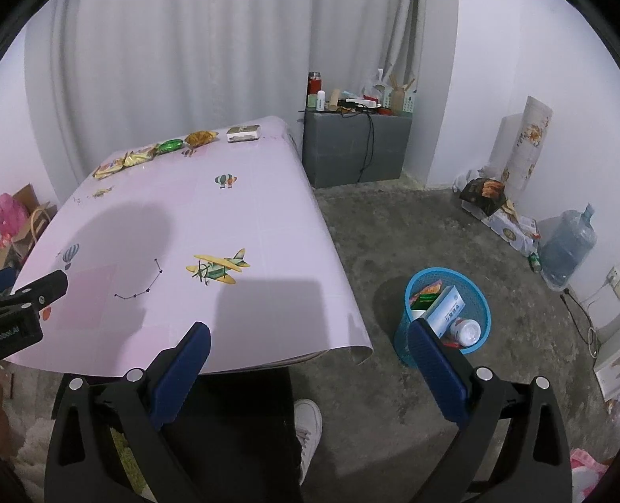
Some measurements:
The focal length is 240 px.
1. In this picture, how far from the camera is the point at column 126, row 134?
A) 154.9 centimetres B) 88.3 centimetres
B) 88.3 centimetres
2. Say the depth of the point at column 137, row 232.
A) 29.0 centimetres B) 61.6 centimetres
A) 29.0 centimetres
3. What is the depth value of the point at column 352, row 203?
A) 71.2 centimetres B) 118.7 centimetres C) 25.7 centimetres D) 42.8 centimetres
B) 118.7 centimetres
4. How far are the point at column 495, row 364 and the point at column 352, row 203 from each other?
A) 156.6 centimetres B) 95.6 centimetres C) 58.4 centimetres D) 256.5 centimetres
B) 95.6 centimetres
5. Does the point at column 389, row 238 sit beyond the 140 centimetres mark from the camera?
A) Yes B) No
B) No
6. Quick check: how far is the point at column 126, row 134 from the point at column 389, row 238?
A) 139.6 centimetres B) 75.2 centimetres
A) 139.6 centimetres
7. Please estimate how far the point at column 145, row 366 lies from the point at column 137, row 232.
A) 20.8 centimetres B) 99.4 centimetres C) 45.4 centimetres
A) 20.8 centimetres
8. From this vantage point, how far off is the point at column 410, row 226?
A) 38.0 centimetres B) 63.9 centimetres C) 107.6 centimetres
C) 107.6 centimetres
